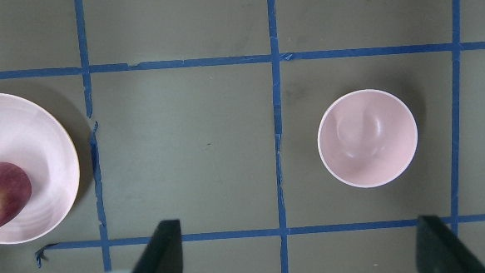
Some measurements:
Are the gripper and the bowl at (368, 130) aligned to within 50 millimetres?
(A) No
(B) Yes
(A)
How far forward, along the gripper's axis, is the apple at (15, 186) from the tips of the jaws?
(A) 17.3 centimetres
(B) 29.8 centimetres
(B)
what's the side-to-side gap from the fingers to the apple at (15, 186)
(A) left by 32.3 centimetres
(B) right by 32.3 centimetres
(A)
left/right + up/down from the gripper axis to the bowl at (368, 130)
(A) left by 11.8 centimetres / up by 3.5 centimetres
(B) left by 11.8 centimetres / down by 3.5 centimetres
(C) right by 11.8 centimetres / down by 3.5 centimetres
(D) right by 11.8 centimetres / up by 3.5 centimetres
(C)
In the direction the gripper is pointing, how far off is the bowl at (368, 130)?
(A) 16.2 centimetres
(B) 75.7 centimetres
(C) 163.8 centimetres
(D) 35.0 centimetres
(D)
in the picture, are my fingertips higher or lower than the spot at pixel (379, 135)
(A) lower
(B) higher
(A)
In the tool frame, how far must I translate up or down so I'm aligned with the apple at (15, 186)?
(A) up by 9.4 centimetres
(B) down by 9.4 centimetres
(B)
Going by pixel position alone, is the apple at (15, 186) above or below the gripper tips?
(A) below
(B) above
(B)
